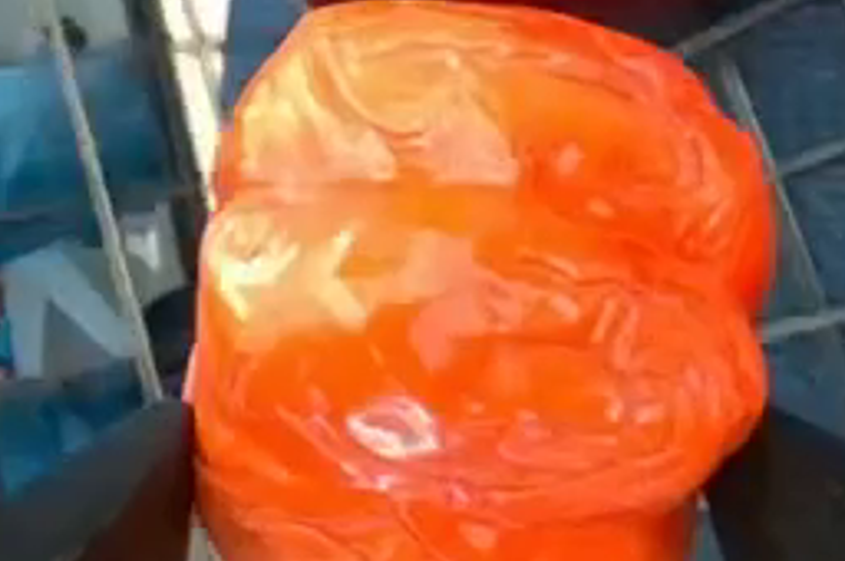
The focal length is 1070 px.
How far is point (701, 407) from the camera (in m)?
0.089
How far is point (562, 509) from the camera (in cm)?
9.2
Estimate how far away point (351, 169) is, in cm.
9.4
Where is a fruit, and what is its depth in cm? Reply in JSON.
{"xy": [476, 377], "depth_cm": 8.6}
